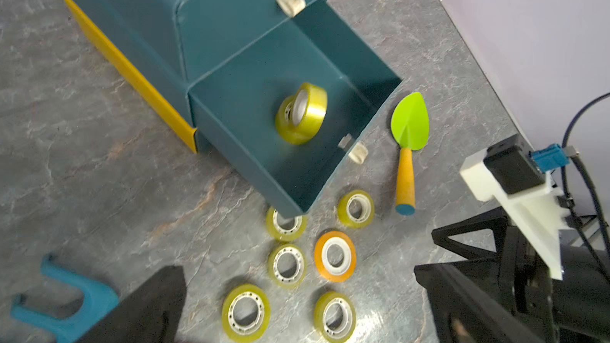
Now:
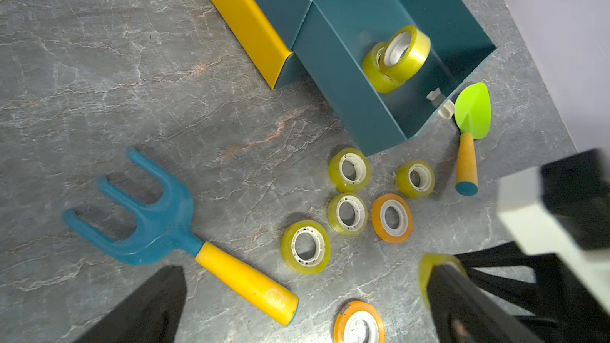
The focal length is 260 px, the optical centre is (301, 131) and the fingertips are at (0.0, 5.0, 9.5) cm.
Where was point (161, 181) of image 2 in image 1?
[80, 288]
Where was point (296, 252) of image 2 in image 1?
[236, 320]
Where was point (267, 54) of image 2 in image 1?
[179, 127]
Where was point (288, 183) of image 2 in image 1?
[224, 248]
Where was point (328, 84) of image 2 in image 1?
[232, 159]
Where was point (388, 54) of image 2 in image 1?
[294, 112]
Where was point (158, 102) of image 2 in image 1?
[74, 199]
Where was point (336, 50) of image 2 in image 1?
[224, 135]
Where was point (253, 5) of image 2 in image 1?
[151, 87]
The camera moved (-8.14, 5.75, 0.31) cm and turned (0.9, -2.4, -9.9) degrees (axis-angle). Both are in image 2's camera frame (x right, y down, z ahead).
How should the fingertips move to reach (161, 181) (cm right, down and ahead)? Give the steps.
Match in image 1: (80, 288)
Lens distortion: small
Without the rotation = (80, 288) rotated by (-0.9, 2.4, 9.9) degrees = (73, 249)
Parallax in x = 73 - 161 = -88 px
Pixels from centre = 73 - 301 = -228 px
Depth = (focal length * move right - pixels from centre * move ahead) / parallax = (260 * (-8.14) - (-228) * 0.31) / (-88) = (-2116.4 - (-70.68)) / (-88) = -2045.72 / (-88) = 23.2 cm
Right of the camera: about -12.5 cm
Down from the camera: about 4.2 cm
From the fingertips = (right, down, depth) - fingertips = (-12.5, 4.2, 23.2) - (0.0, 5.0, 9.5) = (-12.5, -0.8, 13.7) cm
Would the fingertips close on that exact spot? no
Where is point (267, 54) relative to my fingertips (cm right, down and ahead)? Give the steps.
Match in image 1: (179, 127)
Lens distortion: small
Without the rotation = (179, 127) rotated by (-0.9, 2.4, 9.9) degrees = (194, 112)
Parallax in x = 194 - 267 = -73 px
Pixels from centre = 194 - 301 = -107 px
Depth = (focal length * move right - pixels from centre * move ahead) / parallax = (260 * (-8.14) - (-107) * 0.31) / (-73) = (-2116.4 - (-33.17)) / (-73) = -2083.23 / (-73) = 28.5 cm
Right of the camera: about -3.7 cm
Down from the camera: about -8.0 cm
From the fingertips = (right, down, depth) - fingertips = (-3.7, -8.0, 28.5) - (0.0, 5.0, 9.5) = (-3.7, -13.0, 19.0) cm
Would the fingertips close on that exact spot? no
